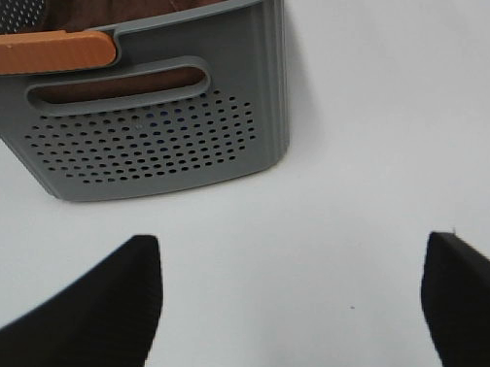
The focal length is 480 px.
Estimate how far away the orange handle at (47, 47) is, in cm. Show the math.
Actual size: about 2.4 cm
Edge pixels: (47, 31), (49, 72)
Apparent size = sqrt((49 - 47)^2 + (72 - 31)^2) = 41 px
Depth = focal length * actual size / apparent size = 480 * 2.4 / 41 = 28.1 cm
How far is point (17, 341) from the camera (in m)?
0.072
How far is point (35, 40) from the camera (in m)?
0.281
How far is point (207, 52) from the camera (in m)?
0.319
